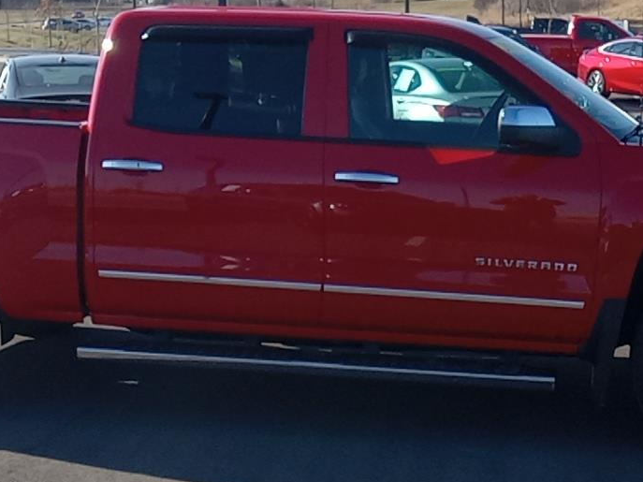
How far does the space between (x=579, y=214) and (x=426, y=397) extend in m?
1.56

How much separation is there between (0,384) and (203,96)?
212 centimetres

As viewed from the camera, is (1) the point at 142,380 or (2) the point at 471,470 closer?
(2) the point at 471,470

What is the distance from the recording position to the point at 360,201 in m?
5.65

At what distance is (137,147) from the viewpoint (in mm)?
5838

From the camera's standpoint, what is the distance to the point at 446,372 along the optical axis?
18.5ft

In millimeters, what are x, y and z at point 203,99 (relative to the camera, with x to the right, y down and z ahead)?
(-563, -674, 5918)

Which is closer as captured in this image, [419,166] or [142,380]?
[419,166]

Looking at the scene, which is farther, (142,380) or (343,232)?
(142,380)

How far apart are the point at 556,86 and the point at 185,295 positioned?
199 cm

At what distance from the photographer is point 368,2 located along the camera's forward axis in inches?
2035

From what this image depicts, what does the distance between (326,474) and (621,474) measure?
1.29 meters

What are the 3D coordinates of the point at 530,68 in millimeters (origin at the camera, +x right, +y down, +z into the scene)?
(970, -800, 5750)

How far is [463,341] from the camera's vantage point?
5.78 metres

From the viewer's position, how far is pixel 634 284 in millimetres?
5829

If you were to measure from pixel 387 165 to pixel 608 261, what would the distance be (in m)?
1.08

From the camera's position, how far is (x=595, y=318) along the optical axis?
18.4ft

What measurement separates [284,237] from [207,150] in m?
0.55

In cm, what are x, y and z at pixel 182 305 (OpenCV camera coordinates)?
(-65, 30, 591)

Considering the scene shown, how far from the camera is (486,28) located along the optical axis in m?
6.36

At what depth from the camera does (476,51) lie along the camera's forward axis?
19.0 feet
